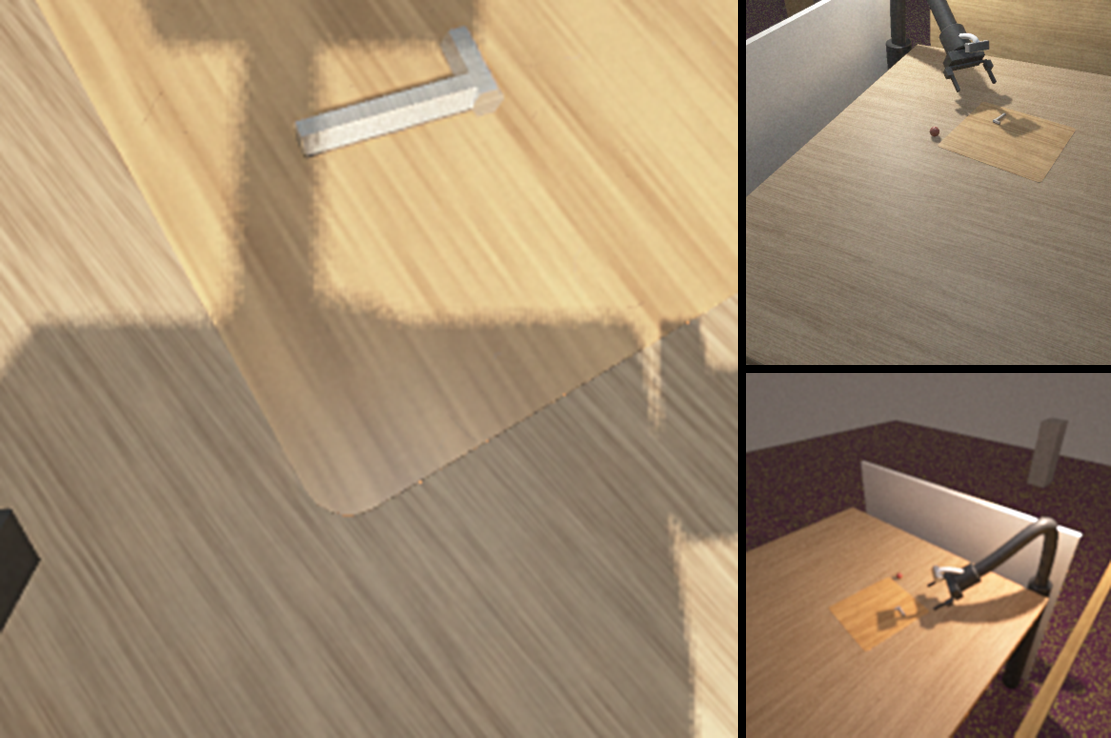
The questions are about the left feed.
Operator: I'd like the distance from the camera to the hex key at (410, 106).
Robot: 6.4 inches
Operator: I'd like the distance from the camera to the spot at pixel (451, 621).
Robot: 5.1 inches
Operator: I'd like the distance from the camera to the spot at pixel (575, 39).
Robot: 6.9 inches
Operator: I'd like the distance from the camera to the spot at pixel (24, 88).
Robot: 7.1 inches
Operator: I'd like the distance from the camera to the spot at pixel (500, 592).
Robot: 5.1 inches
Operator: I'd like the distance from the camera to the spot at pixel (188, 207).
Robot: 6.5 inches
